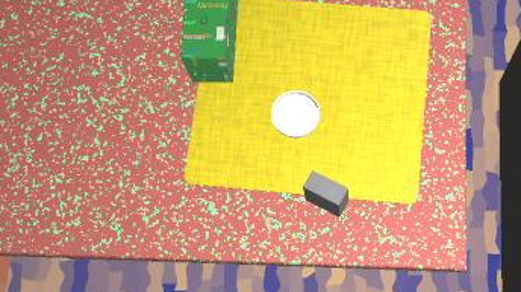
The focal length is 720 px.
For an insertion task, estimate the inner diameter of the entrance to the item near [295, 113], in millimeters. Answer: 74
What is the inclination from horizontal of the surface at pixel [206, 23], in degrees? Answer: 0
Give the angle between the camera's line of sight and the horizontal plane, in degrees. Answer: 70
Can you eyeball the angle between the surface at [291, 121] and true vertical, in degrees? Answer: 90
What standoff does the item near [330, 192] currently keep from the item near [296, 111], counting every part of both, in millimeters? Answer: 78
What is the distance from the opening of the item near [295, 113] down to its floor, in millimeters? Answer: 11
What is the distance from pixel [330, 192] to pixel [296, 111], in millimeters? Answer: 180
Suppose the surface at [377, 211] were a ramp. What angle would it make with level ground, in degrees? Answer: 1
